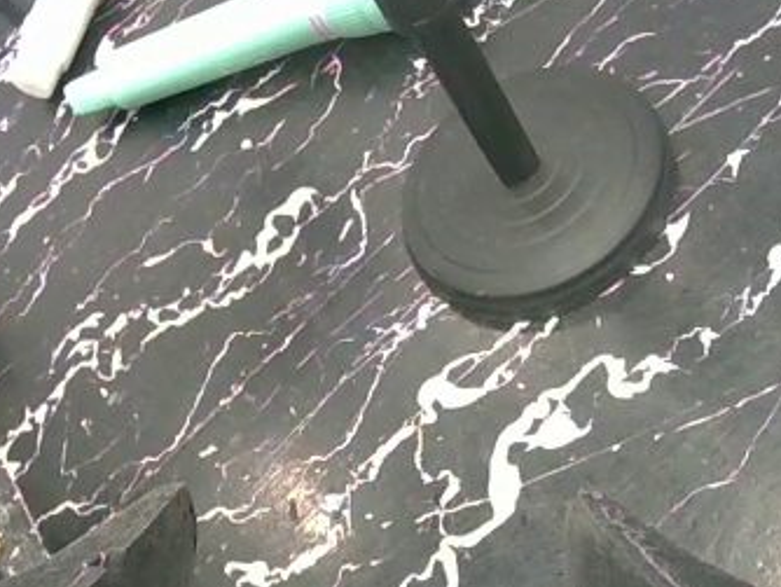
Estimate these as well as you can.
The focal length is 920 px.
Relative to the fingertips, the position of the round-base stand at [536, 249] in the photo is higher.
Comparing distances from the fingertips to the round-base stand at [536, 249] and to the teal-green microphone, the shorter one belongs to the round-base stand.
